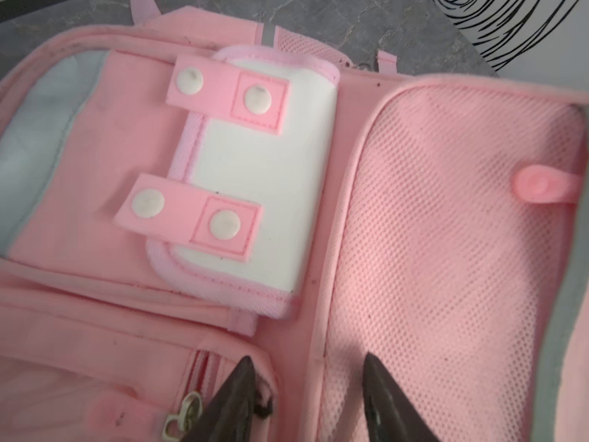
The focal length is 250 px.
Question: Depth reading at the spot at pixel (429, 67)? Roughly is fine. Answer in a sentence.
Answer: In this image, the depth of the spot at pixel (429, 67) is roughly 327mm.

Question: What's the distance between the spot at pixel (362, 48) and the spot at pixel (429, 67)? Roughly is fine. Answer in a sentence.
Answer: The estimated distance from the spot at pixel (429, 67) to the spot at pixel (362, 48) is 103mm.

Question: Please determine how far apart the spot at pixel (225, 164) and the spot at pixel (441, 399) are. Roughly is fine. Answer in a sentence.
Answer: The vector from the spot at pixel (225, 164) to the spot at pixel (441, 399) has a length of 123mm.

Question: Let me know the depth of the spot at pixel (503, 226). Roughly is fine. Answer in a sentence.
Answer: The camera is separated from the spot at pixel (503, 226) by 90mm.

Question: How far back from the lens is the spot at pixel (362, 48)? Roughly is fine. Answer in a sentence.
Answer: The estimated depth of the spot at pixel (362, 48) from the camera is 302mm.

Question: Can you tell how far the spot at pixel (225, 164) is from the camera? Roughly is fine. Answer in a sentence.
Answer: The depth of the spot at pixel (225, 164) is 113mm.

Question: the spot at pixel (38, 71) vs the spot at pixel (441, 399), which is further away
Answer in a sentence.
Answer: When the spot at pixel (38, 71) and the spot at pixel (441, 399) are compared by camera distance, the farther is the spot at pixel (38, 71).

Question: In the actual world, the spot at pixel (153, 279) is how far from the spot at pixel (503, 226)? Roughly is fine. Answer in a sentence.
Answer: The 3D distance between the spot at pixel (153, 279) and the spot at pixel (503, 226) comes to 140mm.

